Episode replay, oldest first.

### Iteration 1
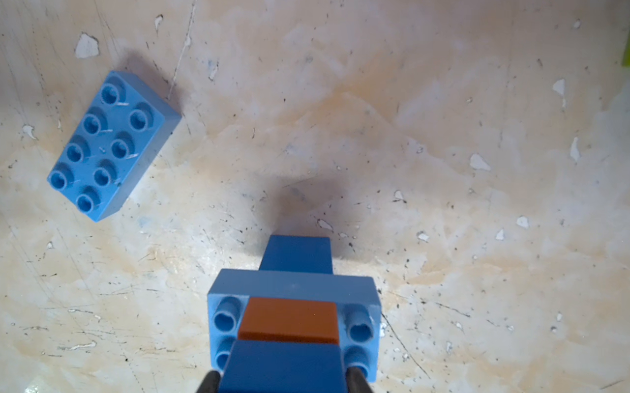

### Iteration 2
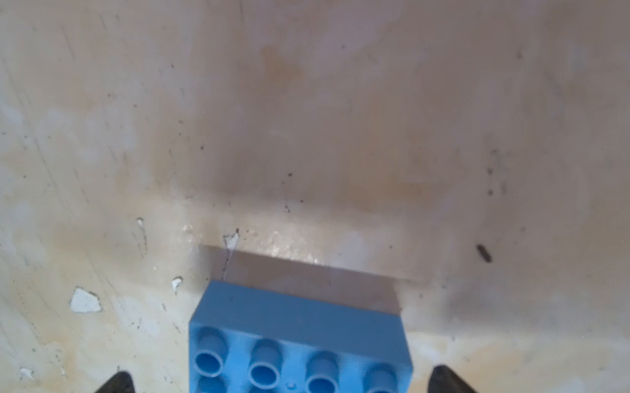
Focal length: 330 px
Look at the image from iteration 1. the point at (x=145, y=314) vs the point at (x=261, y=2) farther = the point at (x=145, y=314)
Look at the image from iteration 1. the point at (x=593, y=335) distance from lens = 18.5 cm
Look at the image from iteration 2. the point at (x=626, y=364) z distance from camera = 11.2 cm
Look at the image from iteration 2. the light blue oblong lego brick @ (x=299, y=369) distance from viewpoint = 9.5 cm
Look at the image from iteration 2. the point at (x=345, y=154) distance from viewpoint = 9.3 cm
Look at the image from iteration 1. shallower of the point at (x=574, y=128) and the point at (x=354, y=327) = the point at (x=354, y=327)
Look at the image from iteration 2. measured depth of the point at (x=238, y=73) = 8.6 cm
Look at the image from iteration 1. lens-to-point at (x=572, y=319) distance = 18.4 cm
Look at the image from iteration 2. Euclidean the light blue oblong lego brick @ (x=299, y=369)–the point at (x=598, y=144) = 9.5 cm
